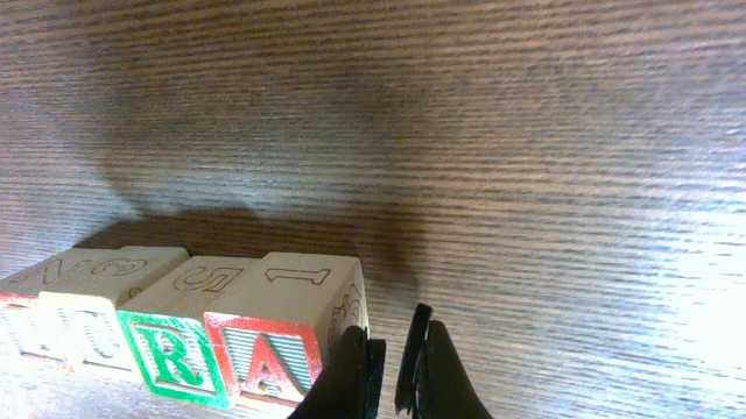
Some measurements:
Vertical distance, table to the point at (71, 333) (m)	0.030
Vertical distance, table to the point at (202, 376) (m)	0.030
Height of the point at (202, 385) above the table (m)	0.030
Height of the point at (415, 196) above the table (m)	0.000
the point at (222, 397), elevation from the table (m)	0.030
